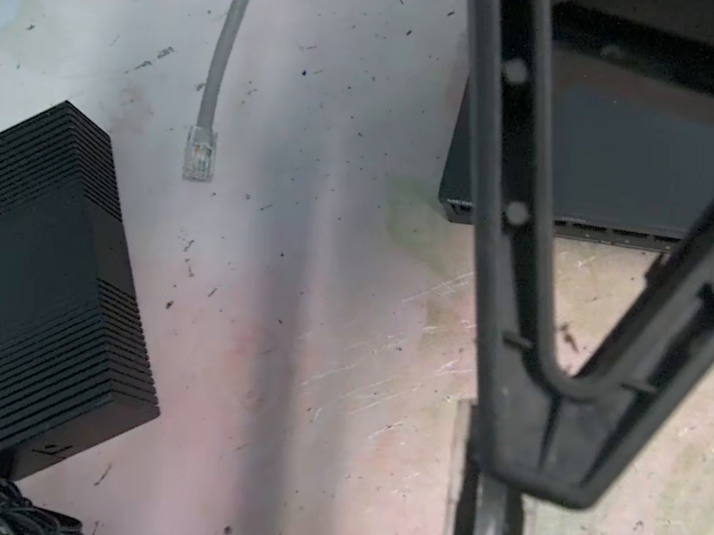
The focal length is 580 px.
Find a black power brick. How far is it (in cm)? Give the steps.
Location: (38, 285)
Endpoints: (3, 132), (62, 457)
Apparent size = sqrt((62 - 3)^2 + (457 - 132)^2) = 330 px
Actual size ≈ 14.3 cm
Depth = focal length * actual size / apparent size = 580 * 14.3 / 330 = 25.1 cm
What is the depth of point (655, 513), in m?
0.20
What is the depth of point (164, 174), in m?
0.28
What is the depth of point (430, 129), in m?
0.26
